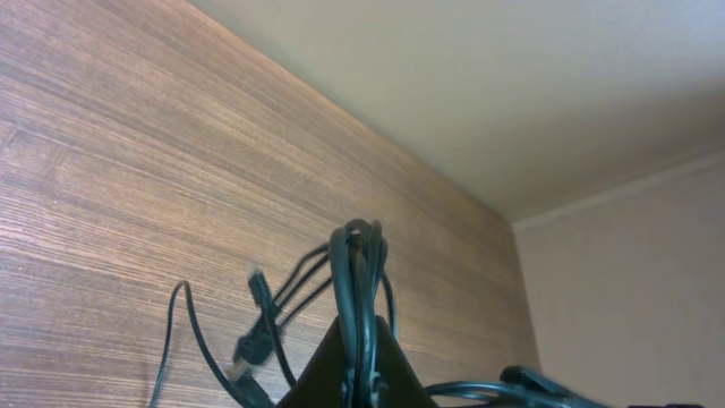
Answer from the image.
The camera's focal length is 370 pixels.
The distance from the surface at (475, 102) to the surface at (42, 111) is 0.604 m.
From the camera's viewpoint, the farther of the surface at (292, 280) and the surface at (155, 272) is the surface at (292, 280).
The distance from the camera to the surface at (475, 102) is 0.662 m.
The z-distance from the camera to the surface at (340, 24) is 0.544 m.
